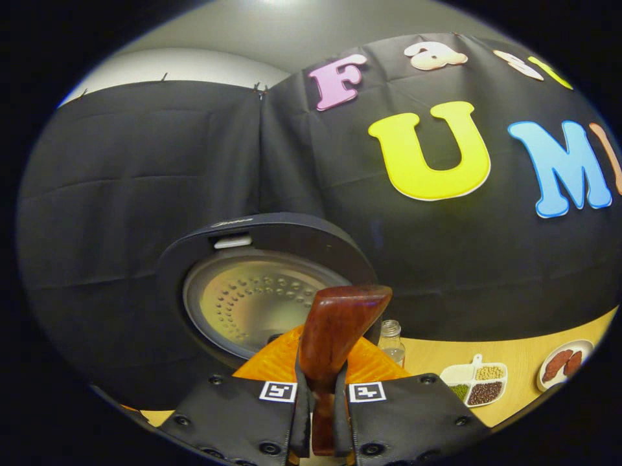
The distance between the lens and the spot at (280, 93) is 738 mm.
Taking depth into account, the spot at (462, 192) and the spot at (395, 150) are 231 mm apart.
From the viewpoint of this photo, the spot at (472, 365) is 250 mm away.
Seen from the camera, the spot at (449, 173) lies at a depth of 413 mm.
Looking through the camera, the spot at (288, 169) is about 707 mm away.
Of the spot at (395, 150) and the spot at (340, 343), the one nearer the lens is the spot at (340, 343).
